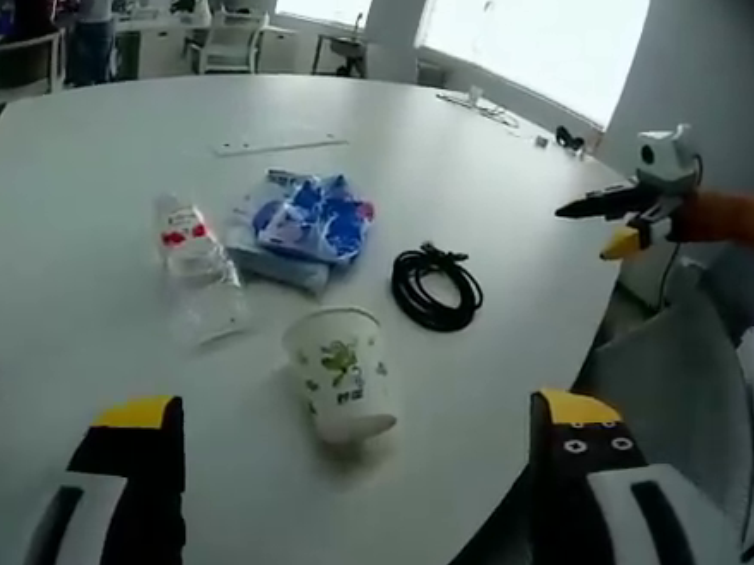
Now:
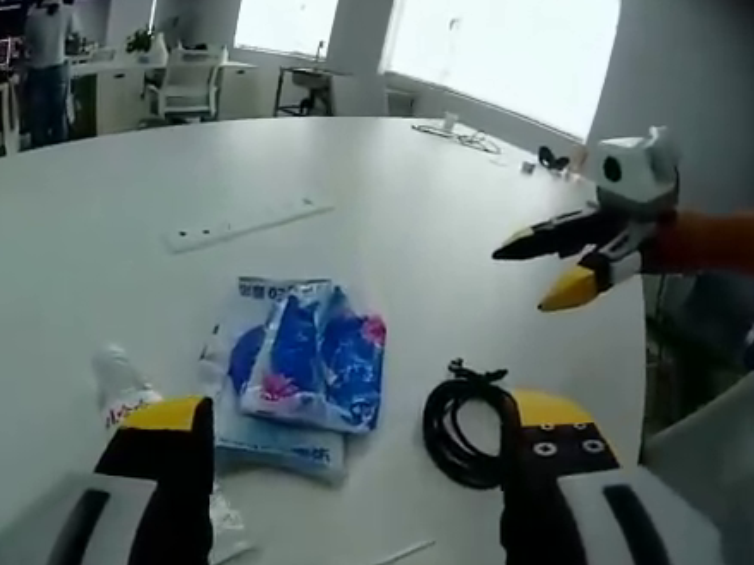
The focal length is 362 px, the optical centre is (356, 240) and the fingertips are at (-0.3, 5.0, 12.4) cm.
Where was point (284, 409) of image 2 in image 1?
[288, 239]
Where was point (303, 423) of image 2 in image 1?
[301, 254]
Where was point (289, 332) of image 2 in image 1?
[301, 200]
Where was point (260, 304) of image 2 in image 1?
[282, 189]
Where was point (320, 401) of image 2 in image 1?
[315, 234]
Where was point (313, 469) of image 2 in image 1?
[302, 281]
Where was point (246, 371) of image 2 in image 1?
[265, 223]
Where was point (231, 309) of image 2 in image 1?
[259, 190]
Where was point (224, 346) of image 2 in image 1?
[252, 208]
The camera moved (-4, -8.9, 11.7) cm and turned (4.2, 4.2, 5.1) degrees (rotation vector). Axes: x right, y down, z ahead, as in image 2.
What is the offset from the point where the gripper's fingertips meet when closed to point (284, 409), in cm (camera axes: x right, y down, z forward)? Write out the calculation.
Same point in image 1: (288, 239)
Lens distortion: too large to triangulate
Depth: about 23.7 cm
Right of the camera: about -5.2 cm
Down from the camera: about 12.2 cm
From the fingertips = (right, down, depth) - fingertips = (-5.2, 12.2, 23.7) - (-0.3, 5.0, 12.4) = (-4.9, 7.2, 11.3) cm
Between the fingers? no
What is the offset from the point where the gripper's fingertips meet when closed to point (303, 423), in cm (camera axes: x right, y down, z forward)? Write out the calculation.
Same point in image 1: (301, 254)
Lens distortion: too large to triangulate
Depth: about 23.8 cm
Right of the camera: about -3.9 cm
Down from the camera: about 13.3 cm
From the fingertips = (right, down, depth) - fingertips = (-3.9, 13.3, 23.8) - (-0.3, 5.0, 12.4) = (-3.6, 8.3, 11.4) cm
Between the fingers? no
